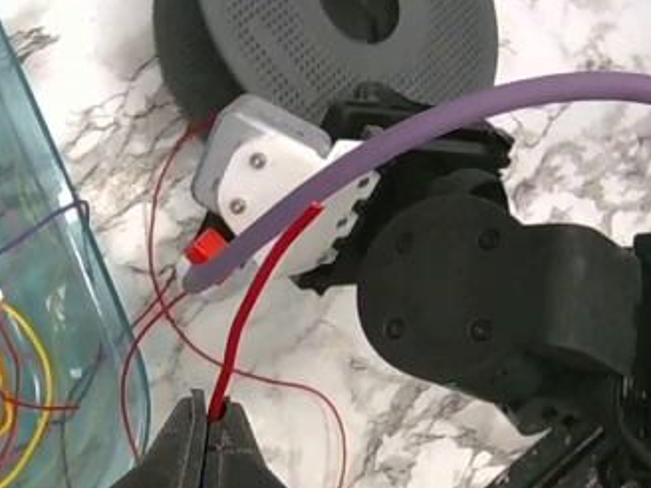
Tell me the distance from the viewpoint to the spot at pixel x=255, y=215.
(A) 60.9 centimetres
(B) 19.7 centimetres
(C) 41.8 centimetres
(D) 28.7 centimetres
D
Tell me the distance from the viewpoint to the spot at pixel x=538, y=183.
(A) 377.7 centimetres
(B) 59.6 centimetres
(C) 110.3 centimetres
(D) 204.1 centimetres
B
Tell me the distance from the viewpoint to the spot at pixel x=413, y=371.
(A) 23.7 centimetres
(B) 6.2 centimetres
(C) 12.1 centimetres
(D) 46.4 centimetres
A
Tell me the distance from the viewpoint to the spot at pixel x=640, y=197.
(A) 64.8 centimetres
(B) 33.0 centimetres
A
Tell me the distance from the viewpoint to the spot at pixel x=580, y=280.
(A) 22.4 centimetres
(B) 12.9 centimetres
A
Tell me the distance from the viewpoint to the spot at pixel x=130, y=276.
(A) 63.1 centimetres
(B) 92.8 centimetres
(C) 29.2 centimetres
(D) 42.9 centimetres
D
